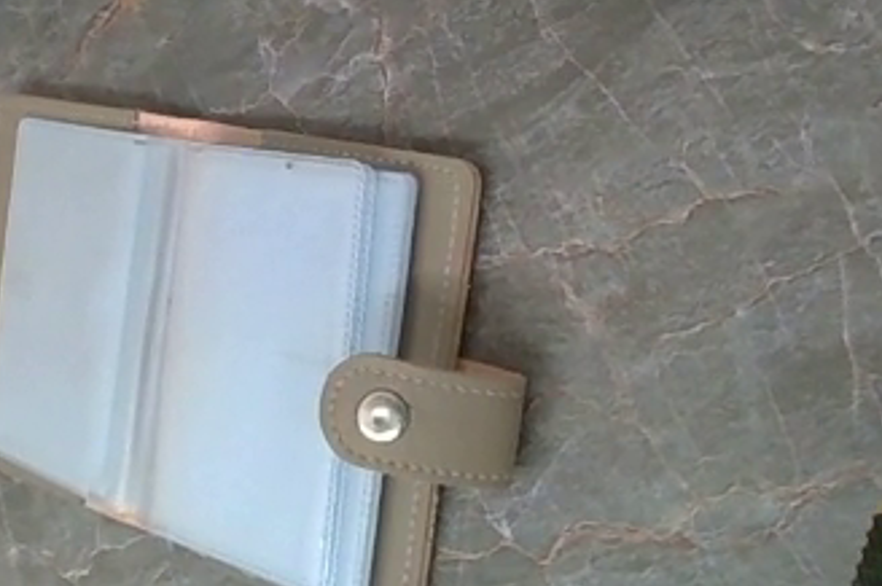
Teleop here, how wide is the snap strap at pixel column 431, row 417 so I can set the jaws? Round it. -> The width of the snap strap at pixel column 431, row 417 is 2 cm.
From the camera, how far is the snap strap at pixel column 431, row 417? Round it. -> The distance from the camera to the snap strap at pixel column 431, row 417 comes out to 20 cm.
What's your best estimate of how long the snap strap at pixel column 431, row 417 is? Round it. -> The length of the snap strap at pixel column 431, row 417 is about 4 cm.
